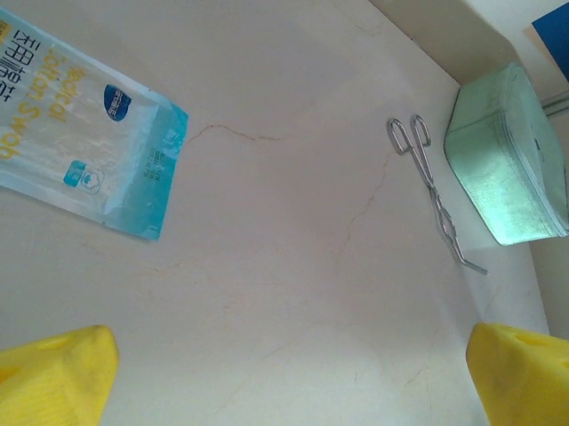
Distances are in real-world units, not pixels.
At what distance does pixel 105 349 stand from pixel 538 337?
0.350 feet

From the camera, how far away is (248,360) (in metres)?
0.228

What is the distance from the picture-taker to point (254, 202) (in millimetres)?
264

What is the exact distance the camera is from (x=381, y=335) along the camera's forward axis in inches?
12.66

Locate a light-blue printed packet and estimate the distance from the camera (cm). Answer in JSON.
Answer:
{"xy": [81, 133], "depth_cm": 18.5}

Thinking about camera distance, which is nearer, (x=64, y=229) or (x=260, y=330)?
(x=64, y=229)

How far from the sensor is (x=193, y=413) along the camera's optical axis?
7.77 inches

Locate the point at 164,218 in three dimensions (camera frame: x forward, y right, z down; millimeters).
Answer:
(215, -74, 4)

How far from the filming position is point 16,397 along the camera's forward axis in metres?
0.062

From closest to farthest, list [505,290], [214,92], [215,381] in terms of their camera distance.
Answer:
1. [215,381]
2. [214,92]
3. [505,290]

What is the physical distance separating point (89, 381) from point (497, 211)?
0.586m

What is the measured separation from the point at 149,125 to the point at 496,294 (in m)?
0.530

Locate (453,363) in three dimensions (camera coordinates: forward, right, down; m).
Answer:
(0.390, 0.190, 0.170)

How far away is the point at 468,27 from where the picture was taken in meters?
0.573

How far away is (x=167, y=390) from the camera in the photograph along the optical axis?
19.1 cm

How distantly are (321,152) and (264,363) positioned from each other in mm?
192

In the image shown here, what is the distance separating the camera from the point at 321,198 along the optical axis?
314 millimetres

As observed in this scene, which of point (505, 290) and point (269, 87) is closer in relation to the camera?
point (269, 87)
